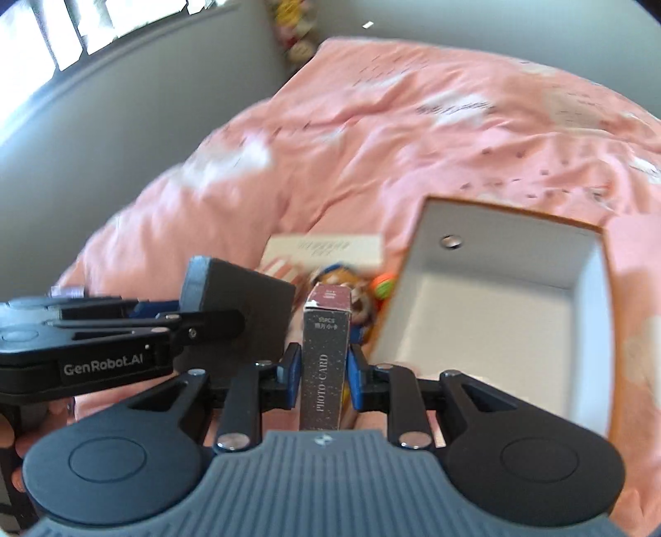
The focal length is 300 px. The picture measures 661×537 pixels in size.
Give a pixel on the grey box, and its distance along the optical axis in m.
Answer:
(238,298), 0.178 m

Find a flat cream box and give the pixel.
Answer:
[331,248]

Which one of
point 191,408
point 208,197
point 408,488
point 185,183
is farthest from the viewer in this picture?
point 185,183

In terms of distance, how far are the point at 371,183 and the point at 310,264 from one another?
18.2 centimetres

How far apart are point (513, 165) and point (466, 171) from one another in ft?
0.398

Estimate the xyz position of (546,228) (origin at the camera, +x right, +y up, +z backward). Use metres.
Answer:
(0.237, 0.054, -0.264)

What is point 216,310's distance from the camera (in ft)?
0.515

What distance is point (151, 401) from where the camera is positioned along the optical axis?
0.070 metres

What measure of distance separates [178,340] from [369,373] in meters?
0.087

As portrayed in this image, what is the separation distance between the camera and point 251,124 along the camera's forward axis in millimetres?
615

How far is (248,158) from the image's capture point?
1.561 feet

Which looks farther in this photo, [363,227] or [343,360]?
[363,227]

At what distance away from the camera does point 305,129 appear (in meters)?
0.612

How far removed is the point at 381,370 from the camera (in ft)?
0.326

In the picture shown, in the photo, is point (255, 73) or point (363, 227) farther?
point (255, 73)

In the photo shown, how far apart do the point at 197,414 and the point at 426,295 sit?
339 millimetres

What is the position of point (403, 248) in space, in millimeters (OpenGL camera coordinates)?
(104, 40, -395)

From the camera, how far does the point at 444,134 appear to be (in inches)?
21.23

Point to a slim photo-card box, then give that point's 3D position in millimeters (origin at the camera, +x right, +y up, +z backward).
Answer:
(326, 351), at (2, -32, -135)

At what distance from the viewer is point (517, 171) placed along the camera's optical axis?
44.3 centimetres
